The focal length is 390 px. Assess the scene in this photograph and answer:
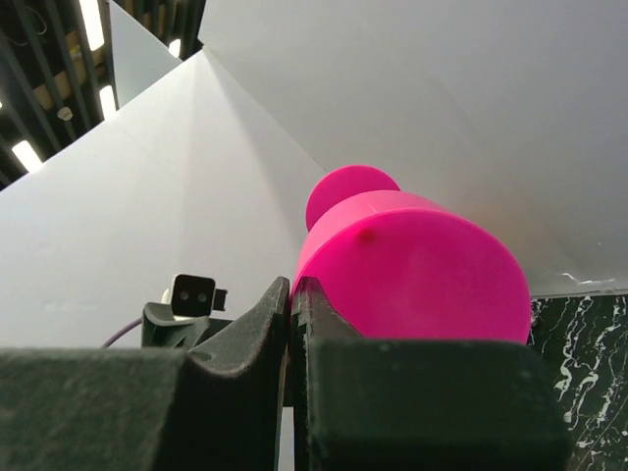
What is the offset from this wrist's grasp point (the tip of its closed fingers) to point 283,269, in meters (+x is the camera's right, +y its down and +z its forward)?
(-0.068, 0.056, 0.783)

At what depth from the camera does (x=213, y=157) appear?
2.994 feet

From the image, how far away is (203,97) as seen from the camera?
92.6 centimetres

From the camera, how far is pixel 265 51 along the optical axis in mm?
842

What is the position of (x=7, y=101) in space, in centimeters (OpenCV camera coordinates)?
(-202.2, -90.5, 251.2)

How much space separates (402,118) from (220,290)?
21.34 inches

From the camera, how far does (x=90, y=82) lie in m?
3.101

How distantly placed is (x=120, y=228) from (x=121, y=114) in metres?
0.256

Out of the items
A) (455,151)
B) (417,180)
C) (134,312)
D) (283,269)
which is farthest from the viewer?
(283,269)

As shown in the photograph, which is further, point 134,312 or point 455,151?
point 134,312

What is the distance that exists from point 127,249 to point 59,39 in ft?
8.532

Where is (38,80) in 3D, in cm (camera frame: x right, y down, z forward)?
(-193.8, -111.1, 268.0)

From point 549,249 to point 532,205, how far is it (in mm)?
111

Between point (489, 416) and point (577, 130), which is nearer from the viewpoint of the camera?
point (489, 416)

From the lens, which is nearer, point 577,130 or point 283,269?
point 577,130

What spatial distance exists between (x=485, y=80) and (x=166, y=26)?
3449 millimetres

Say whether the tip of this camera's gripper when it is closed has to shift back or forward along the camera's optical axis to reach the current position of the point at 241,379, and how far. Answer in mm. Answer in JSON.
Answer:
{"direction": "back", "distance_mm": 103}

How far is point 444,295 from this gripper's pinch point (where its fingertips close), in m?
0.062

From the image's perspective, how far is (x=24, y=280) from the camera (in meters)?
0.736

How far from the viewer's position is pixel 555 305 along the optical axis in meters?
0.773

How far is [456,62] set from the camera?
61.7cm

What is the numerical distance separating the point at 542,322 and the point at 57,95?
343.6cm

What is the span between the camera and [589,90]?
526 mm

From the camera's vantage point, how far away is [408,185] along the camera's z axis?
89.1cm

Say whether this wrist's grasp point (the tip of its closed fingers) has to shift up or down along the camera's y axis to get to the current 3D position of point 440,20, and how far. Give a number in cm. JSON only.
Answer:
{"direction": "up", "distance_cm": 35.3}

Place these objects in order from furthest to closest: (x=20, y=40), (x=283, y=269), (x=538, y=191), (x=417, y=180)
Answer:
1. (x=20, y=40)
2. (x=283, y=269)
3. (x=417, y=180)
4. (x=538, y=191)

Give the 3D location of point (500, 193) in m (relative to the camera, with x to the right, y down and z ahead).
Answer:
(0.360, -0.088, 0.743)
